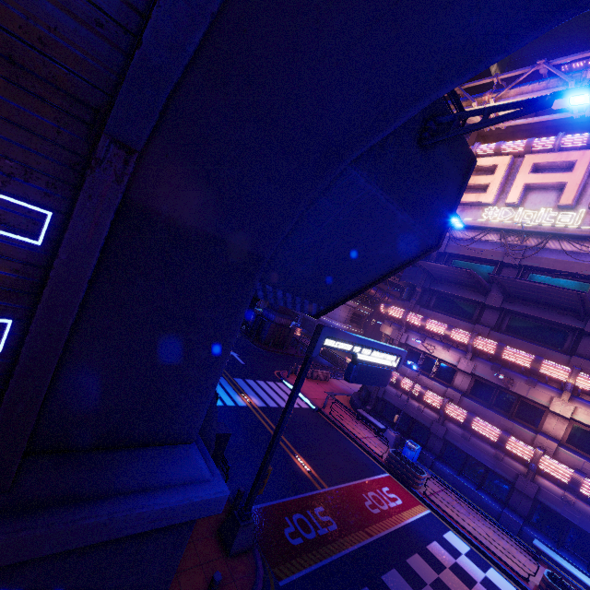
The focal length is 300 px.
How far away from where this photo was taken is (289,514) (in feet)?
37.1

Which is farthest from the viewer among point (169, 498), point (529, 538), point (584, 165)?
point (584, 165)

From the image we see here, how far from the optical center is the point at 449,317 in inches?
841

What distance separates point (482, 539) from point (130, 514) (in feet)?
57.3

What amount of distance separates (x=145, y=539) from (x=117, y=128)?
6411mm

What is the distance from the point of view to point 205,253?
482 centimetres

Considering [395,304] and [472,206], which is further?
[395,304]

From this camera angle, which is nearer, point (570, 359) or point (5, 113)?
point (5, 113)

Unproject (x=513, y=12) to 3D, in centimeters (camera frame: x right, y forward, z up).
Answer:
(212, 286, 274)

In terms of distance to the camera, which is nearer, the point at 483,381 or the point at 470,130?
the point at 470,130

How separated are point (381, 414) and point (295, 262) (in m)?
20.0

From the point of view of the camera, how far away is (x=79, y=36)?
111 inches

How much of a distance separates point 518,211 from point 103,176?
23.1 m

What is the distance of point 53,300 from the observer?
3.58 metres

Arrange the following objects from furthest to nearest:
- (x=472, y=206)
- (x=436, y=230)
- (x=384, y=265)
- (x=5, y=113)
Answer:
(x=472, y=206)
(x=384, y=265)
(x=436, y=230)
(x=5, y=113)

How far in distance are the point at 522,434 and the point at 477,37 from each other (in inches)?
810

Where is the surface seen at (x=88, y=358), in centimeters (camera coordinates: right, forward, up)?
(-296, 424, -91)

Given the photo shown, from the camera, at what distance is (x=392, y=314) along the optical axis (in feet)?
79.4

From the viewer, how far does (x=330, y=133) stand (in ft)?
13.6

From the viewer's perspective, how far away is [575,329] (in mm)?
16641

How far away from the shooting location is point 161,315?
4.69 meters

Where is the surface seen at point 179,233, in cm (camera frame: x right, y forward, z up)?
(-177, 451, 94)

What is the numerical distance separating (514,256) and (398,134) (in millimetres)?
17812
